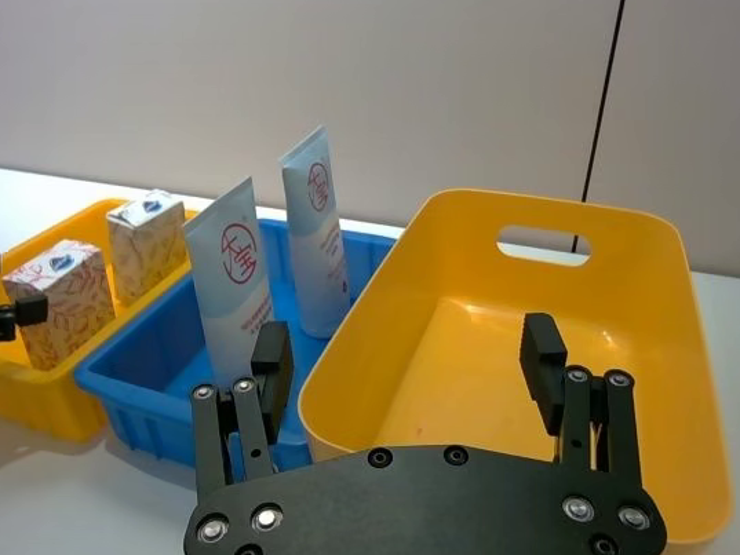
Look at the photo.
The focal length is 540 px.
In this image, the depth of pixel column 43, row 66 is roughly 71 cm.
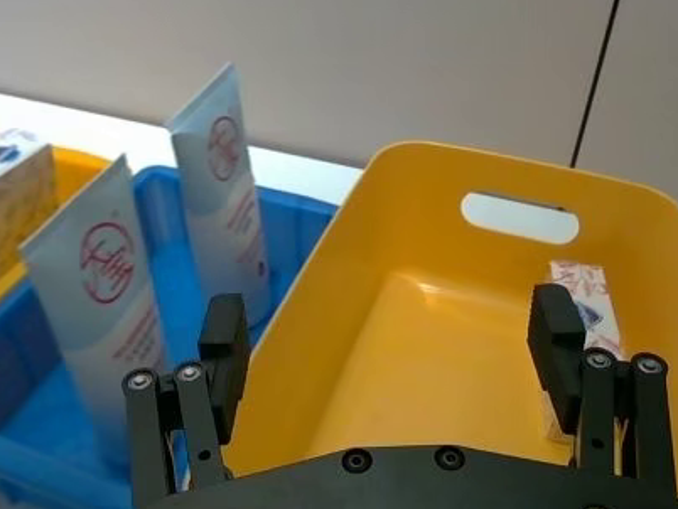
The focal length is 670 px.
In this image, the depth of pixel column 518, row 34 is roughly 52 cm.
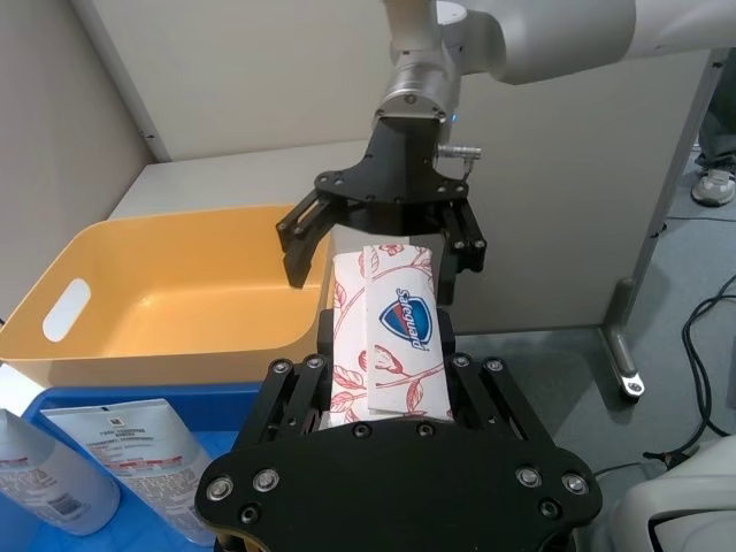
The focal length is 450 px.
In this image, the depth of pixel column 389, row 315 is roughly 15 cm.
